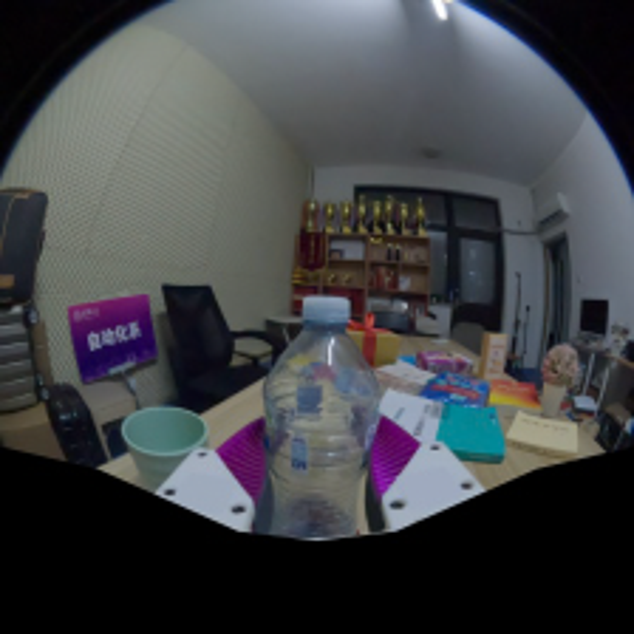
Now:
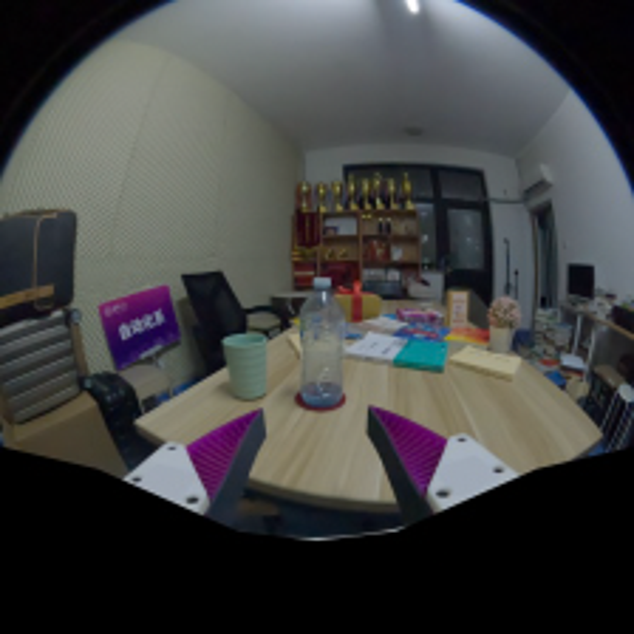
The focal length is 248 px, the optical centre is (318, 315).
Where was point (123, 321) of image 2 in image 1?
[93, 329]
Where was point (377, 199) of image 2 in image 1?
[388, 224]
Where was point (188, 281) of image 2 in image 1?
[168, 294]
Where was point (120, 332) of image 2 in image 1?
[89, 341]
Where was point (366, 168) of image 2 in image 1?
[378, 190]
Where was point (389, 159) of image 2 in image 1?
[402, 183]
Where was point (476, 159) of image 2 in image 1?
[492, 188]
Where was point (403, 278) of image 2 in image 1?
[410, 311]
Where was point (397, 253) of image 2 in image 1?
[405, 282]
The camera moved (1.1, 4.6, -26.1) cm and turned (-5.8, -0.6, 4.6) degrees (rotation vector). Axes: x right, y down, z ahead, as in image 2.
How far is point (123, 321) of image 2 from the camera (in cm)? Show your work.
In image 1: (93, 329)
Lens distortion: too large to triangulate
Depth ≈ 116.7 cm
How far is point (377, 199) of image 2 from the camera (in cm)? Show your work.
In image 1: (388, 224)
Lens distortion: too large to triangulate
Depth ≈ 316.3 cm
